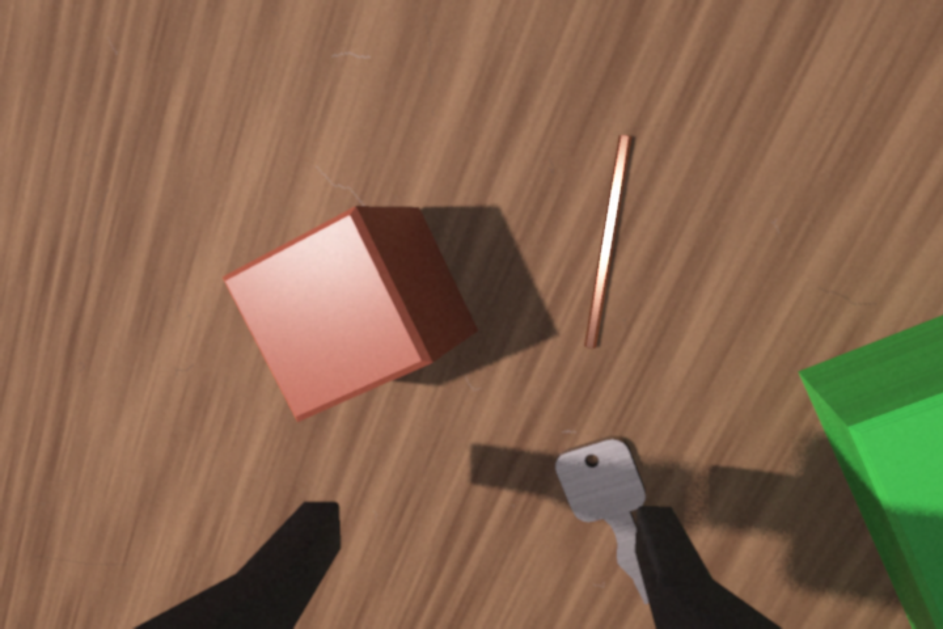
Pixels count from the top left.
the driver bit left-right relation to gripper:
right
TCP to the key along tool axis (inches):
1.0
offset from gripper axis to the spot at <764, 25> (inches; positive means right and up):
2.5, 4.4
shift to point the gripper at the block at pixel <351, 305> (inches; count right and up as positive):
-1.1, 2.0
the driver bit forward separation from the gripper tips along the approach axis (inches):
1.1
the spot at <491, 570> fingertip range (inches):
1.9
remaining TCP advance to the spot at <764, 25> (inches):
0.9
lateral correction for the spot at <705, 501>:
right
